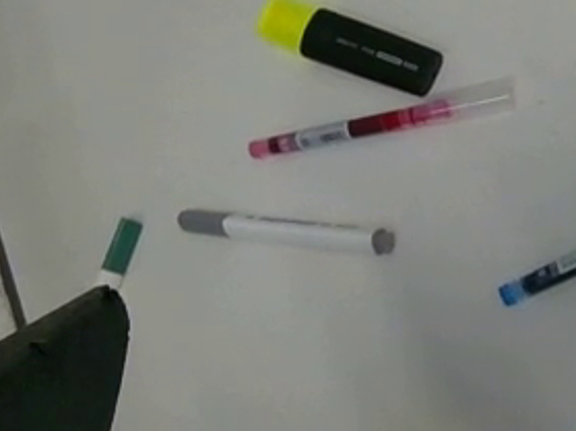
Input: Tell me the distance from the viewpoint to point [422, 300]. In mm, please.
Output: about 369 millimetres
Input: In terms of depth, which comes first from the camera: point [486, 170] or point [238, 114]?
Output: point [486, 170]
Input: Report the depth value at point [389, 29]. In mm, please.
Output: about 409 millimetres
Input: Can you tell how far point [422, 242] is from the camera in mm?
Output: about 375 millimetres
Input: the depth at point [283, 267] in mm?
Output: about 411 millimetres
